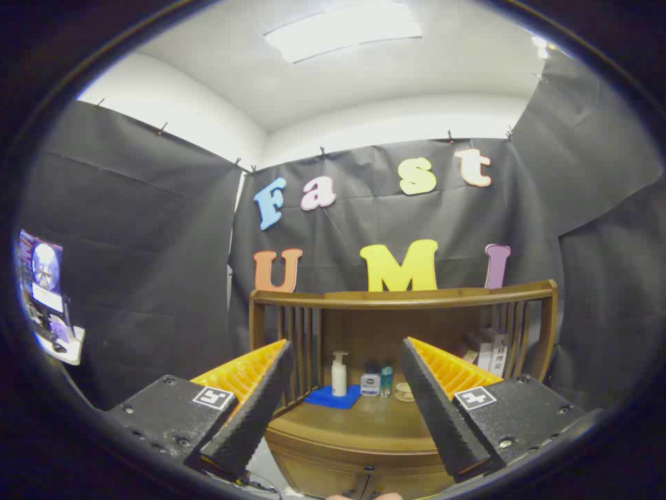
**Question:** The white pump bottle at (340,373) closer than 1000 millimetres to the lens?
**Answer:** Yep.

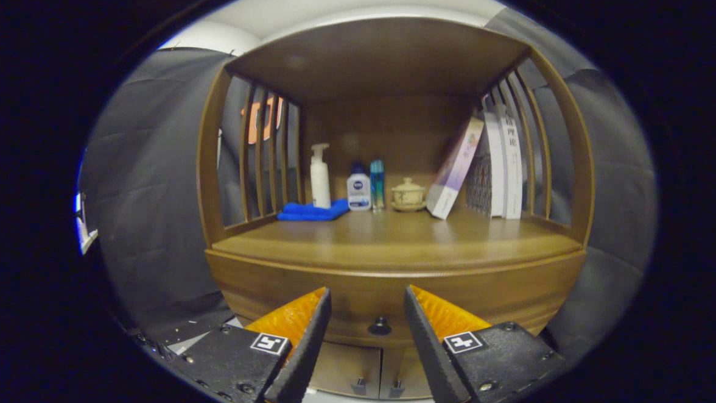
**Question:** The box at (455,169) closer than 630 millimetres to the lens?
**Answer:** Yep.

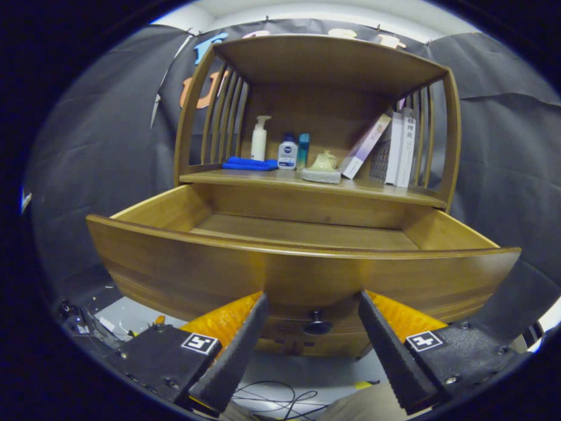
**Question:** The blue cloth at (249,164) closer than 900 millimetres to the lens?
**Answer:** Yep.

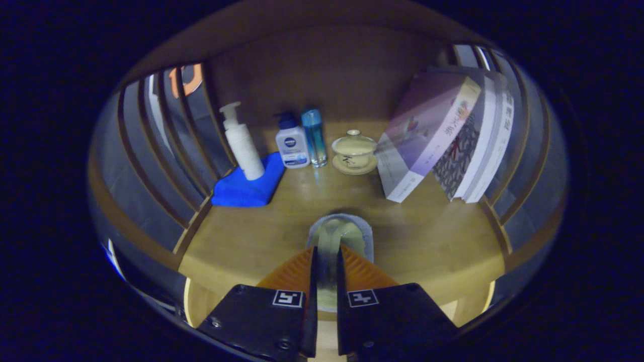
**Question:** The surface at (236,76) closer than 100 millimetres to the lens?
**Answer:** Nope.

